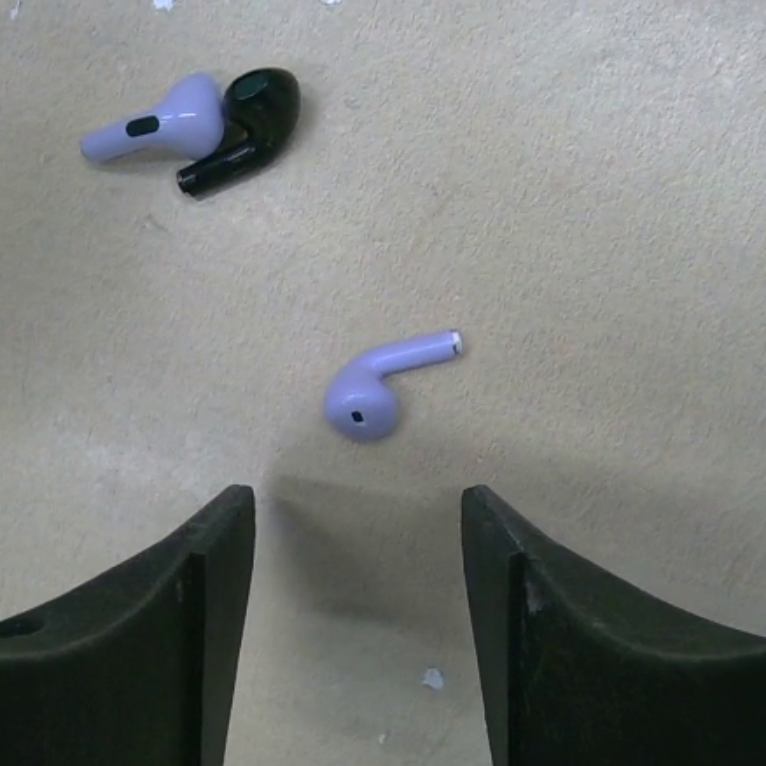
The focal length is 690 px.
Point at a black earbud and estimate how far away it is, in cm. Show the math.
Pixel: (264, 97)
Opposite edges: (214, 188), (284, 70)
Apparent span = √((284 − 214)² + (188 − 70)²) = 137 px
Real span ≈ 2.7 cm
Depth = focal length × real span / apparent span = 690 × 2.7 / 137 = 13.6 cm
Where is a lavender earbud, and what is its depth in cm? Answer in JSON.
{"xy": [361, 406], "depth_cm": 14.4}
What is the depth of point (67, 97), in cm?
14.8
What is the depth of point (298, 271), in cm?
15.0
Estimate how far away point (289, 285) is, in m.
0.151
